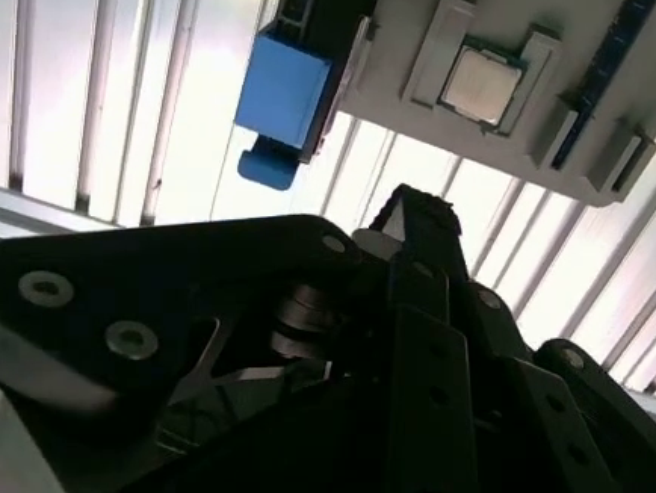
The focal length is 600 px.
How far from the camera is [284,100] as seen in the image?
6.61 inches

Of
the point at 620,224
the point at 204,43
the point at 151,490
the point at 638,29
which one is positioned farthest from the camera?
the point at 620,224

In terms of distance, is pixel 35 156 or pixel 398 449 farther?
pixel 35 156

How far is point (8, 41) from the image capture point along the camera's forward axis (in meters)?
0.335

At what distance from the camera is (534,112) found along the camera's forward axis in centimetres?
30.9

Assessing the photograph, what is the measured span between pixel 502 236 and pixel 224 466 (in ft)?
1.035

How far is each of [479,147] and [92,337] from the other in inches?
11.07

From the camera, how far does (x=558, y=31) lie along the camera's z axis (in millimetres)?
290

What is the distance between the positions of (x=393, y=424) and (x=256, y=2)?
0.282 m

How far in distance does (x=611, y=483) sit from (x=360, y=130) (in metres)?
0.277

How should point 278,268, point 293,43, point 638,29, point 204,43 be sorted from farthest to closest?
1. point 204,43
2. point 638,29
3. point 293,43
4. point 278,268

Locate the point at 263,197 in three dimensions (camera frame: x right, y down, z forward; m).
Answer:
(-0.038, -0.029, 0.364)

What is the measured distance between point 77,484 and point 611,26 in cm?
30.6

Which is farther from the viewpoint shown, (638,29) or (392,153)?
(392,153)

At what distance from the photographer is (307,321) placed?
0.355 feet

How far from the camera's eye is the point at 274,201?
36.5 centimetres

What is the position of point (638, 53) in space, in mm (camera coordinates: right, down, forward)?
(156, -97, 291)

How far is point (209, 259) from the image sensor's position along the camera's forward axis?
0.095 meters

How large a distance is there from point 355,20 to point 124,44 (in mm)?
210

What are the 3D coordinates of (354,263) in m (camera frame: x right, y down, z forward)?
(0.005, 0.003, 0.109)

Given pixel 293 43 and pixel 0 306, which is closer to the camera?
pixel 0 306

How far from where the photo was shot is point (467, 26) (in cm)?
28.8

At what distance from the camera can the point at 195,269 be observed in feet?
0.300
